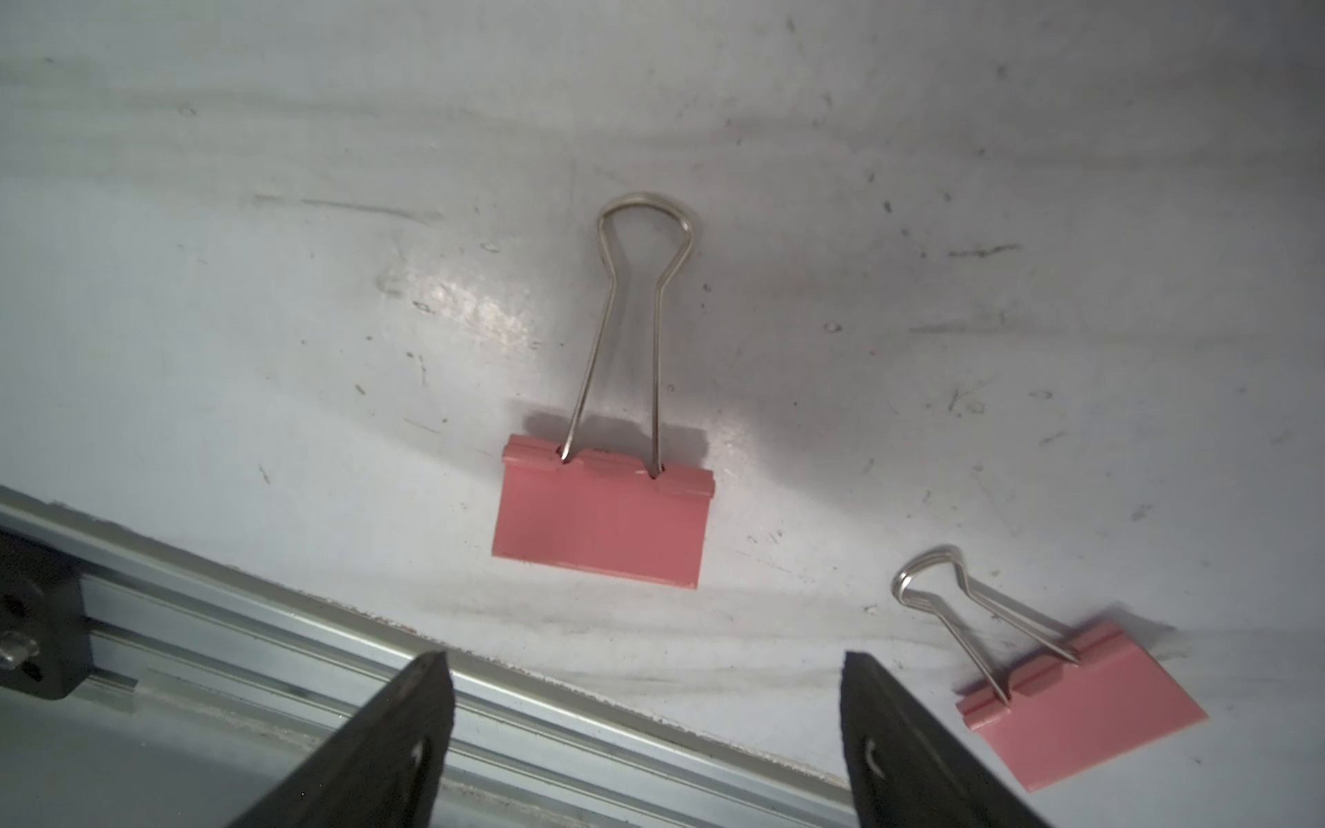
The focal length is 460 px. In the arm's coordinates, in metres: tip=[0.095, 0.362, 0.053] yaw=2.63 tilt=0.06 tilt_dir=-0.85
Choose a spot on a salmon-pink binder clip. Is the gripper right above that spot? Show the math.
Salmon-pink binder clip: pixel (602, 526)
Spot straight below the gripper: (655, 590)
Offset right in the image ≈ -0.013 m
Offset up in the image ≈ 0.015 m
Image right, in the arm's axes = (cos(yaw), sin(yaw)) = (cos(2.63), sin(2.63)) = (-0.872, 0.490)
Image up, in the arm's axes = (-sin(yaw), cos(yaw)) = (-0.490, -0.872)
Move = offset right · image right + offset up · image up = -0.013 · (-0.872, 0.490) + 0.015 · (-0.490, -0.872) = (0.004, -0.019) m
Goal = tip + move = (0.095, 0.362) + (0.004, -0.019) = (0.099, 0.343) m
Length of the move = √(0.004² + (-0.019)²) = 0.019 m
Lined up (within 0.02 m)? 0.019 < 0.02, so yes
